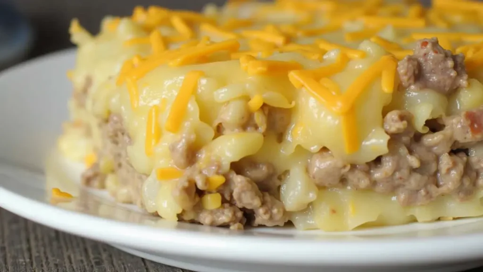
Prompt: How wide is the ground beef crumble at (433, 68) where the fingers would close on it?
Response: 1.7 cm

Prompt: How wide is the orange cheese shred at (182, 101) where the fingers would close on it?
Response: 0.3 cm

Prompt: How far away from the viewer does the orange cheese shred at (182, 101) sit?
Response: 23.8 cm

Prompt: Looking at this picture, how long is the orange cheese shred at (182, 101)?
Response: 1.6 cm

